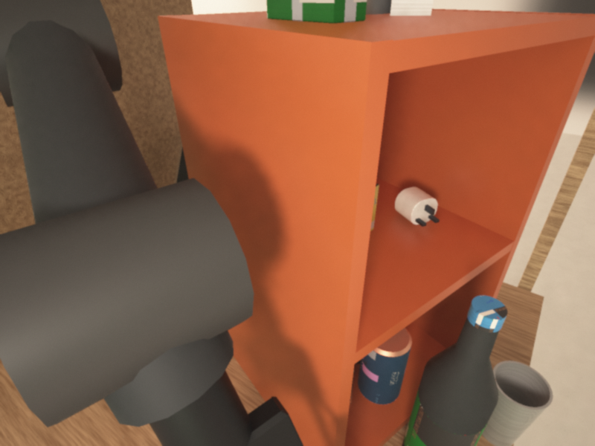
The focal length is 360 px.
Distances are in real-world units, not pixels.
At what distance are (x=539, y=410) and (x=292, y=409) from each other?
305mm

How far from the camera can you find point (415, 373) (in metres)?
0.593

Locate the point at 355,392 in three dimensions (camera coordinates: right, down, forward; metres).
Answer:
(0.091, 0.266, 0.565)

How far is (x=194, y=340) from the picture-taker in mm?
214

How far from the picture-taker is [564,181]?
1319 millimetres

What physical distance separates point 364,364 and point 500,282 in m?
0.227

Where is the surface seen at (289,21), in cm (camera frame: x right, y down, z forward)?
(-0.7, -17.2, 30.8)

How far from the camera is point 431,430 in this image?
0.402 meters

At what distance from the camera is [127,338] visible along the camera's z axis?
18.2cm

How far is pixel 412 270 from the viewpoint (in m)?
0.421

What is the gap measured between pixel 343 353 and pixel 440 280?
16.2 centimetres

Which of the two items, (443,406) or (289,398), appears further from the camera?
(289,398)

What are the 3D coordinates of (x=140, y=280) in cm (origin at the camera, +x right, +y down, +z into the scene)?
(-8.0, 3.0, 18.5)

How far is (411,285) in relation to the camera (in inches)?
15.76

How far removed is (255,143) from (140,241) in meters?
0.153

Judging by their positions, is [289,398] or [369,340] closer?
[369,340]

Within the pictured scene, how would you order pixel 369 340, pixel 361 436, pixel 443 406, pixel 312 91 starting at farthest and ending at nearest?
1. pixel 361 436
2. pixel 443 406
3. pixel 369 340
4. pixel 312 91

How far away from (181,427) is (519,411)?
1.410 feet

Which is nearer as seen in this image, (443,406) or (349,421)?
(443,406)

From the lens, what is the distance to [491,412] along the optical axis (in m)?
0.368

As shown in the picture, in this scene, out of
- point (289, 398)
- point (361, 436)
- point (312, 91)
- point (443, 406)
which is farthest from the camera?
point (361, 436)

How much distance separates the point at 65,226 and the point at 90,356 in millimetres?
69

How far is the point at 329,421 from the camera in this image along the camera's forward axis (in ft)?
1.267
